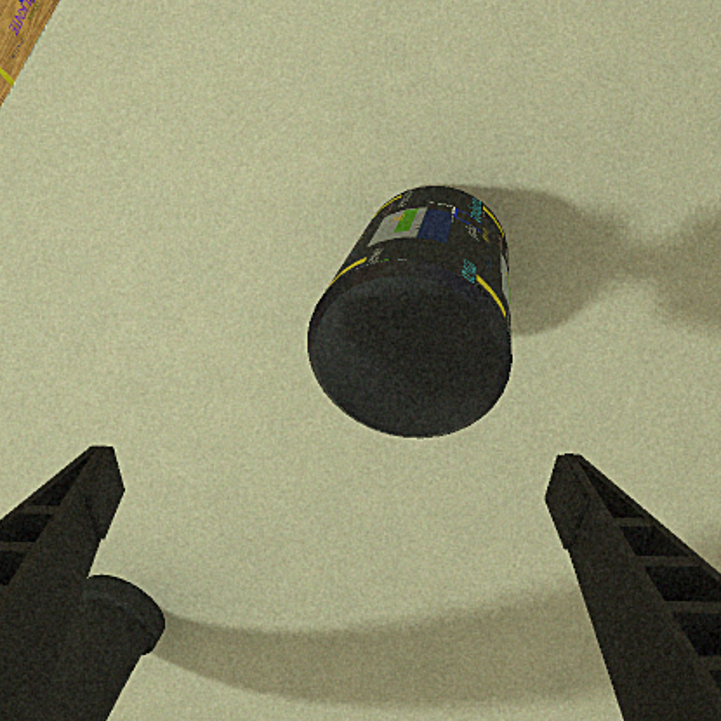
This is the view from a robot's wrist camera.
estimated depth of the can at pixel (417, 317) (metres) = 0.193
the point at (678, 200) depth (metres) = 0.259
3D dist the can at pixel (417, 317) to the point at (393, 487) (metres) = 0.215
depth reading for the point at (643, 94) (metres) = 0.240
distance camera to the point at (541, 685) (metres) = 0.454
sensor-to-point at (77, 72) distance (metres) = 0.282
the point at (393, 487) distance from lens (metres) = 0.384
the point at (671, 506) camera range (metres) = 0.345
